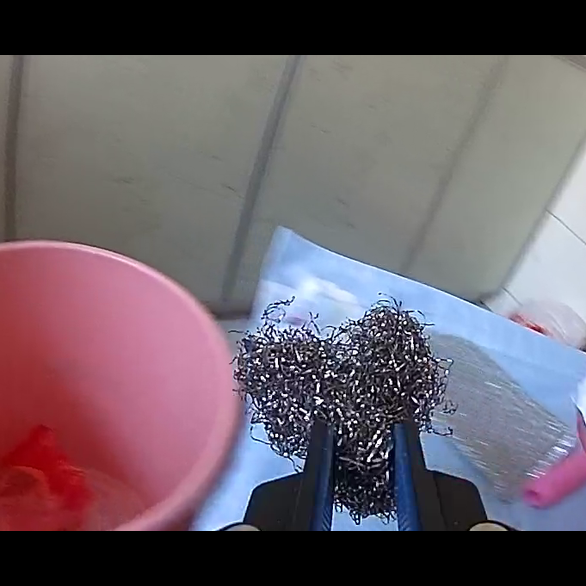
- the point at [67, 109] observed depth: 26 inches
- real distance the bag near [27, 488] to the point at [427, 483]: 15 inches
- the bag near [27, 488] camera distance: 14 inches
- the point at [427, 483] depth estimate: 4 inches
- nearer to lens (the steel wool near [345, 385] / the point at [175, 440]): the steel wool near [345, 385]
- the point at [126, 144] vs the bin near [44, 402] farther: the point at [126, 144]
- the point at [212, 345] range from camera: 12 inches
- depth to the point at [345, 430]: 5 inches
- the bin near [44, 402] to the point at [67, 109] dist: 18 inches
